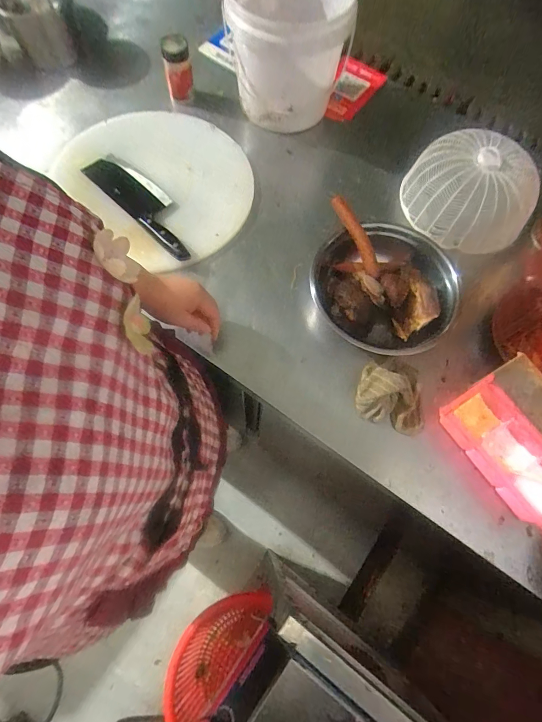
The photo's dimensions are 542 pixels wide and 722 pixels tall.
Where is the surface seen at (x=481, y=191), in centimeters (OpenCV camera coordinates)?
(35.4, -28.5, 65.1)

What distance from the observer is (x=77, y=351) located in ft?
0.673

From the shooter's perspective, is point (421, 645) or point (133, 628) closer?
point (421, 645)

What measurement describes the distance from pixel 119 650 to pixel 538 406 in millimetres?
1356

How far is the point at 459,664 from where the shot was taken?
3.013 feet

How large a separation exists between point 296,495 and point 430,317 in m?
0.848

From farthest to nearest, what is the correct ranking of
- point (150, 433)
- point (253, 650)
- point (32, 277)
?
1. point (253, 650)
2. point (150, 433)
3. point (32, 277)

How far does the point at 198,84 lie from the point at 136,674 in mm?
1674

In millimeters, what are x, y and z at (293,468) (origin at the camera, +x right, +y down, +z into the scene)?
(75, 351, 1265)

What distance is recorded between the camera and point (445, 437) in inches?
24.04

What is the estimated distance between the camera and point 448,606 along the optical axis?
110.8cm

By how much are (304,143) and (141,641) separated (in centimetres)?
148.4

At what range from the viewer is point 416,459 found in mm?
606

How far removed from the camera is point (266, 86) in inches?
31.50

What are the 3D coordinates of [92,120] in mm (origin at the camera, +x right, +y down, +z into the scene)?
(-385, -520, 835)

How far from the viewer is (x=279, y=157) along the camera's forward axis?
0.840 metres

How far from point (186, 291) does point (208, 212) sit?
28.4 cm

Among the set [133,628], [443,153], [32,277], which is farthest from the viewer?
[133,628]

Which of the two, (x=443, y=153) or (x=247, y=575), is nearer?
(x=443, y=153)

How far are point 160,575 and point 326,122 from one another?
2.867 feet

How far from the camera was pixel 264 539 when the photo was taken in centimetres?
129.7

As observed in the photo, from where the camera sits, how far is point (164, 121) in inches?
32.10

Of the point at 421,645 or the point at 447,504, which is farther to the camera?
the point at 421,645
